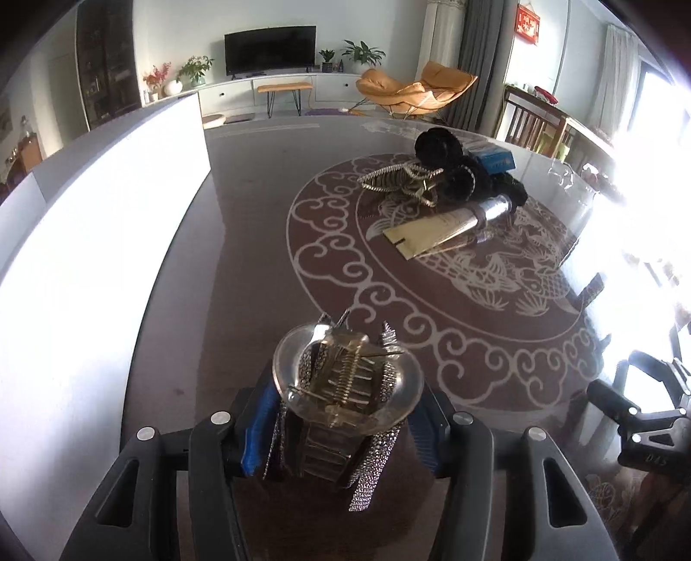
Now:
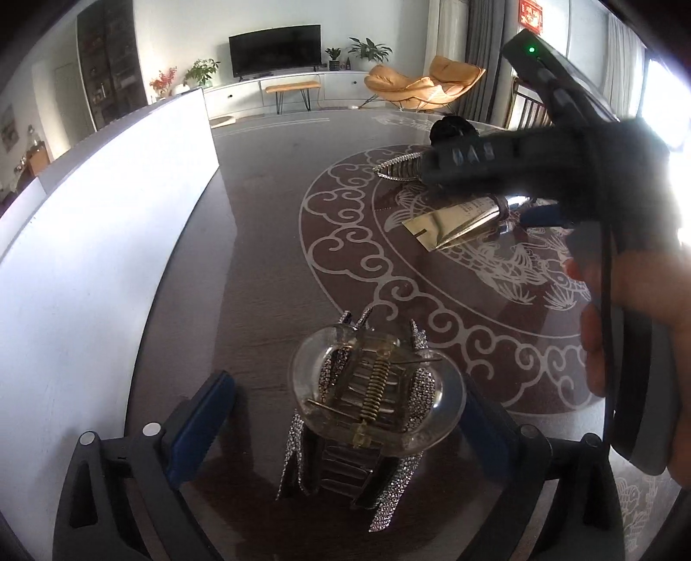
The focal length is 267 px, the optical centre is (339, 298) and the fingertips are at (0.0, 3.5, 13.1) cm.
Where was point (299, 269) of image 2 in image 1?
[285, 273]
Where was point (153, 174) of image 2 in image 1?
[149, 180]
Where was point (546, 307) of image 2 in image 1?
[517, 313]
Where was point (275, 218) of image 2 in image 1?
[263, 223]
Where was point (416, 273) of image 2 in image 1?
[394, 280]
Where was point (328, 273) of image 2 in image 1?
[312, 278]
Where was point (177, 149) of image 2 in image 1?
[171, 155]
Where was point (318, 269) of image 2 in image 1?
[303, 273]
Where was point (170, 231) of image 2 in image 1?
[163, 234]
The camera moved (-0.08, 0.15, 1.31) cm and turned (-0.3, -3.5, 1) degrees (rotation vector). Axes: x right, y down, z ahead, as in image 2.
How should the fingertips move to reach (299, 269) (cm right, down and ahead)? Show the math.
Same point in image 1: (285, 273)
Lens distortion: small
Corrected for the turn = (285, 273) rotated by (0.3, 3.5, -1) degrees = (301, 273)
Shift in y = 273 - 269 = 4 px, too small to triangulate
Depth by eye ≈ 15.9 cm
Right of the camera = (x - centre x) · depth / focal length = (299 - 339) · 15.9 / 267 = -2.4 cm
Down from the camera = (y - centre y) · depth / focal length = (269 - 298) · 15.9 / 267 = -1.7 cm
Offset = (right, down, depth) - fingertips = (-2.4, -1.7, 15.9) - (0.0, 3.5, 13.1) = (-2.4, -5.2, 2.8) cm
Would closing now pinch that exact spot? no
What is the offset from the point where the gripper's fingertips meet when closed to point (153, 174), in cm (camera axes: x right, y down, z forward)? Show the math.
Same point in image 1: (149, 180)
Lens distortion: too large to triangulate
Depth by eye ≈ 14.0 cm
Right of the camera ≈ -13.2 cm
Down from the camera ≈ -8.9 cm
Offset = (right, down, depth) - fingertips = (-13.2, -8.9, 14.0) - (0.0, 3.5, 13.1) = (-13.2, -12.4, 0.9) cm
Would closing now pinch that exact spot? no
